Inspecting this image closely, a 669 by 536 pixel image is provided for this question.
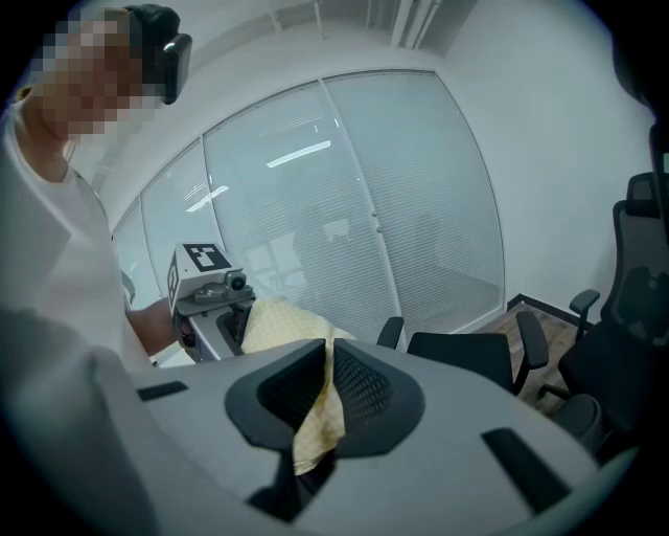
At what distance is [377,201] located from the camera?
97.4cm

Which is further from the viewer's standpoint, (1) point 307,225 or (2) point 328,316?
(2) point 328,316

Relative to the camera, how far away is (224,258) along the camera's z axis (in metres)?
0.201

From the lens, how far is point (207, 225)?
1046 millimetres

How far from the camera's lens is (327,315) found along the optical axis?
1113 millimetres

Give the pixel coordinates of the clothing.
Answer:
(313, 420)

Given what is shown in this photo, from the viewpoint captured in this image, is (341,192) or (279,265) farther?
(279,265)

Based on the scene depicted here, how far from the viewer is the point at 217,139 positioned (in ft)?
3.053

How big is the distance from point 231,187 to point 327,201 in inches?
29.31

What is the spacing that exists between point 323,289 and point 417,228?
77.0cm

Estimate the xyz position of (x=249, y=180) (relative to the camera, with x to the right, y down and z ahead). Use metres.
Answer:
(-0.610, -0.609, 0.983)

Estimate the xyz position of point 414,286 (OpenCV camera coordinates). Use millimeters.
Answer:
(576, 153, 1053)

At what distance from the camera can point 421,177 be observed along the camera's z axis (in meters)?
0.929

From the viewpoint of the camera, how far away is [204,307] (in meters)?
0.146

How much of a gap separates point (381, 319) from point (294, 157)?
4.279 feet

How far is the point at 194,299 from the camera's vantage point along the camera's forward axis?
14.4 cm

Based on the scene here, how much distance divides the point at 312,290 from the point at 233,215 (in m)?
0.806
